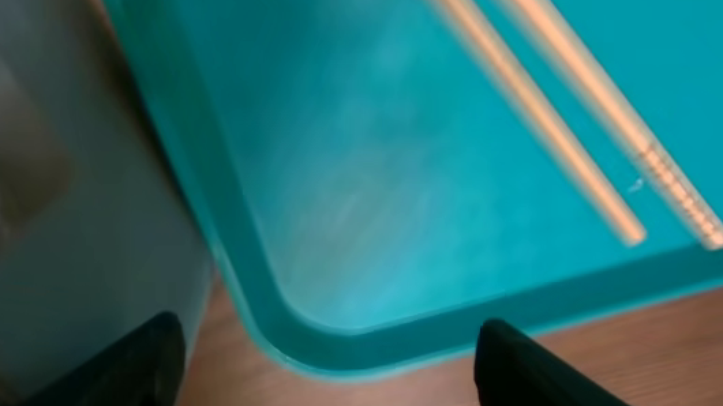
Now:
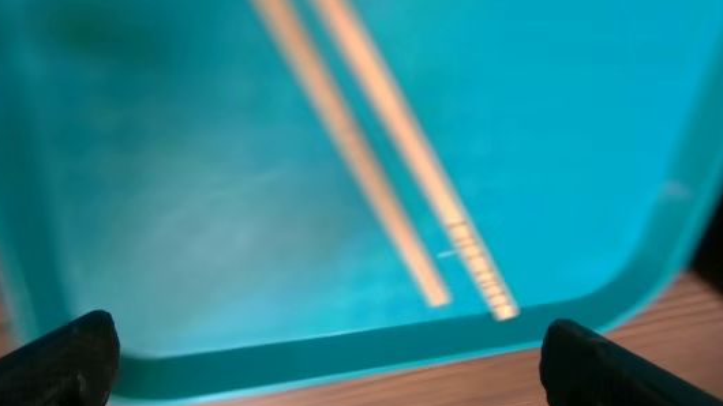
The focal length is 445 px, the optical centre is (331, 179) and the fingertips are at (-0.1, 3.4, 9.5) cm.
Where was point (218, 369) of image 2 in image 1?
[412, 336]
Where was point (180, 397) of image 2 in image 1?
[382, 365]
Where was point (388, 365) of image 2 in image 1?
[590, 313]
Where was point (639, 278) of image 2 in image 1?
out of view
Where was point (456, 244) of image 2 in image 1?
[649, 174]
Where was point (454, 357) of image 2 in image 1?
[665, 296]
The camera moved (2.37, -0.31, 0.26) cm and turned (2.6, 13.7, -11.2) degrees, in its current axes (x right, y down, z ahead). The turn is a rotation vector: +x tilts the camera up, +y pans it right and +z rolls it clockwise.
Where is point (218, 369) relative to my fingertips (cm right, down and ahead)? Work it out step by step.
In image 1: (412, 336)
Lens distortion: small
Without the rotation = (412, 336) rotated by (-2.6, -13.7, 11.2) degrees = (272, 360)
Parallax in x = 272 - 218 = 54 px
Pixels from centre = 272 - 331 = -59 px
Depth = (focal length * move right - pixels from centre * move ahead) / parallax = (445 * 2.37 - (-59) * 0.26) / 54 = (1054.65 - (-15.34)) / 54 = 1069.99 / 54 = 19.8 cm
Right of the camera = (x - centre x) * depth / focal length = (218 - 331) * 19.8 / 445 = -5.0 cm
Down from the camera = (y - centre y) * depth / focal length = (369 - 179) * 19.8 / 445 = 8.5 cm
From the fingertips = (right, down, depth) - fingertips = (-5.0, 8.5, 19.8) - (-0.1, 3.4, 9.5) = (-4.9, 5.1, 10.3) cm
Between the fingers? no
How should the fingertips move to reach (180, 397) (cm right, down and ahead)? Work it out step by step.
In image 1: (382, 365)
Lens distortion: small
Without the rotation = (382, 365) rotated by (-2.6, -13.7, 11.2) degrees = (235, 387)
Parallax in x = 235 - 180 = 55 px
Pixels from centre = 235 - 331 = -96 px
Depth = (focal length * move right - pixels from centre * move ahead) / parallax = (445 * 2.37 - (-96) * 0.26) / 55 = (1054.65 - (-24.96)) / 55 = 1079.61 / 55 = 19.6 cm
Right of the camera = (x - centre x) * depth / focal length = (180 - 331) * 19.6 / 445 = -6.7 cm
Down from the camera = (y - centre y) * depth / focal length = (397 - 179) * 19.6 / 445 = 9.6 cm
From the fingertips = (right, down, depth) - fingertips = (-6.7, 9.6, 19.6) - (-0.1, 3.4, 9.5) = (-6.6, 6.2, 10.1) cm
Between the fingers? no
